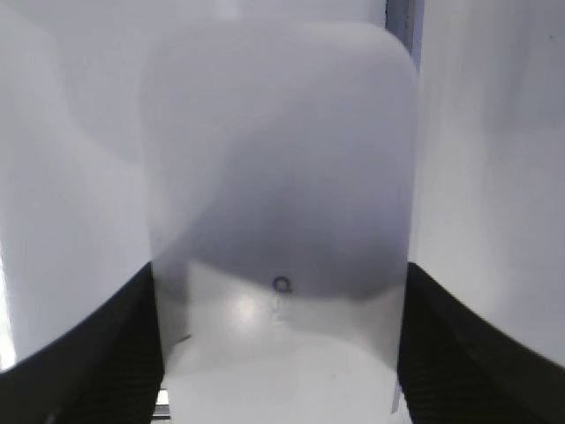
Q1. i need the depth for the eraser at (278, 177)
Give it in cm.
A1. 10.0 centimeters

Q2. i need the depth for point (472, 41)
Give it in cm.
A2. 23.4 centimeters

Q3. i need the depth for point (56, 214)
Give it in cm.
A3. 24.4 centimeters

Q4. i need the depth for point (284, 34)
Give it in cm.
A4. 9.3 centimeters

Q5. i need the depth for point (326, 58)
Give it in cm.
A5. 9.4 centimeters

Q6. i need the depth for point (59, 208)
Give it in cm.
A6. 24.3 centimeters

